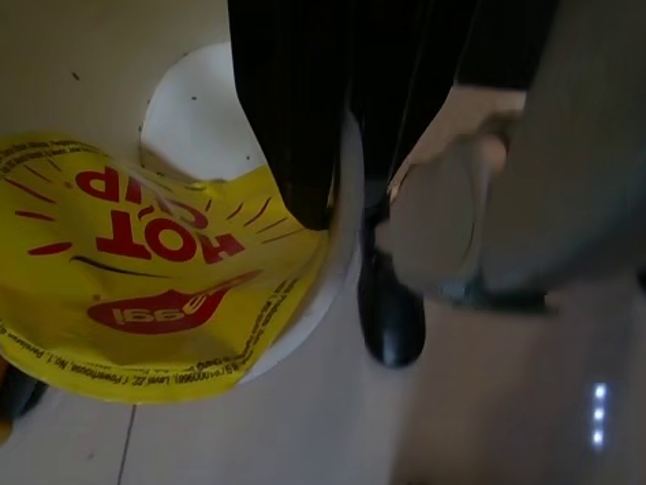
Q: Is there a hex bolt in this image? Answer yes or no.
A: No.
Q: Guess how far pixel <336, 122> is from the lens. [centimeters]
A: 7.5 cm.
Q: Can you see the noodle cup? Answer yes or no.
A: Yes.
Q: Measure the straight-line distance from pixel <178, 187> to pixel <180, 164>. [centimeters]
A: 1.7 cm.
